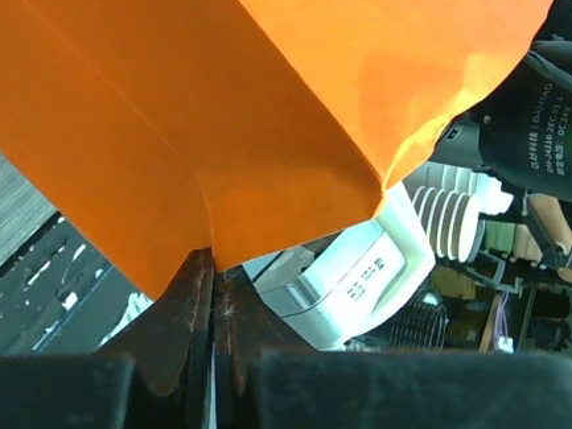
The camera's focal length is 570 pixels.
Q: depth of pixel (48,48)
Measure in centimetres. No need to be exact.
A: 13 cm
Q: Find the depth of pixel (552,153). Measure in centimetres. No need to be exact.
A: 20 cm
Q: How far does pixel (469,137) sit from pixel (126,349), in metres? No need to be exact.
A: 0.19 m
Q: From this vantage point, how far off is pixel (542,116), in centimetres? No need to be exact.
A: 20 cm
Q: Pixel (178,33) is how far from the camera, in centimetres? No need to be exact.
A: 12 cm
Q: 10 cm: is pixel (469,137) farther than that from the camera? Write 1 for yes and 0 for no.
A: 1
